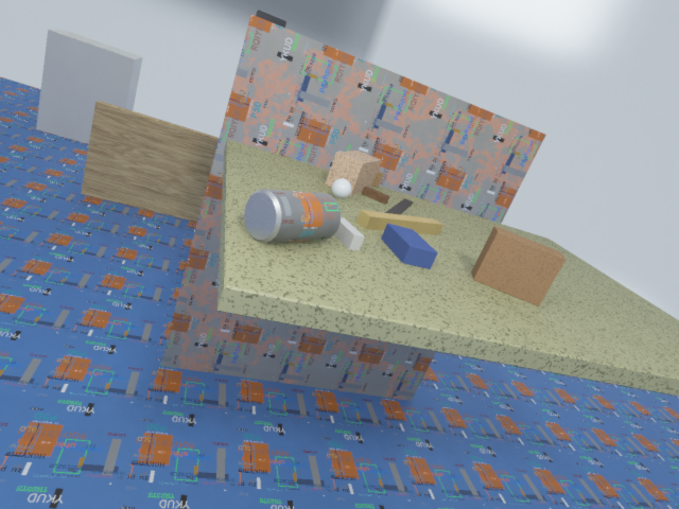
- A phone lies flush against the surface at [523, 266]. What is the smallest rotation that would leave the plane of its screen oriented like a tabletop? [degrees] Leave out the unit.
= 90
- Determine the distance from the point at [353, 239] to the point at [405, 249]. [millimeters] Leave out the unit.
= 86
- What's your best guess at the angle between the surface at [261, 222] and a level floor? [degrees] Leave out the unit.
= 90
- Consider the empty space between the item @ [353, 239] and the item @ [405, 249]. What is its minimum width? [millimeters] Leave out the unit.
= 69
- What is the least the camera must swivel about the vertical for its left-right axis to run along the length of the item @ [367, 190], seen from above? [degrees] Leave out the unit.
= 20
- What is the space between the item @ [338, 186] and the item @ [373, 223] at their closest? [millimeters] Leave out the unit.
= 106
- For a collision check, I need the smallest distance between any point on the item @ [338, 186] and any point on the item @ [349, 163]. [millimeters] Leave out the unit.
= 42
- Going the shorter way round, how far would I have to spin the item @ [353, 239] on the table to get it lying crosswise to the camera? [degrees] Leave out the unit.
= 63
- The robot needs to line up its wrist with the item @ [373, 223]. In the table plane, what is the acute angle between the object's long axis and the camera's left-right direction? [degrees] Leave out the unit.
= 39
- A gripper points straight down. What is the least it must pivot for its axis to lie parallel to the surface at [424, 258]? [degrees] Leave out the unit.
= 0
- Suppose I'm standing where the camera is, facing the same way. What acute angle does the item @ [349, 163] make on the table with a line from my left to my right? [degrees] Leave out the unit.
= 71
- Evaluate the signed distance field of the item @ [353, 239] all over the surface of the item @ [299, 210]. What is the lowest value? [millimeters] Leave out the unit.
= 31
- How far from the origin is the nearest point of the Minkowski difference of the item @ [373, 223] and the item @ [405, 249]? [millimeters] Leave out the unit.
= 36
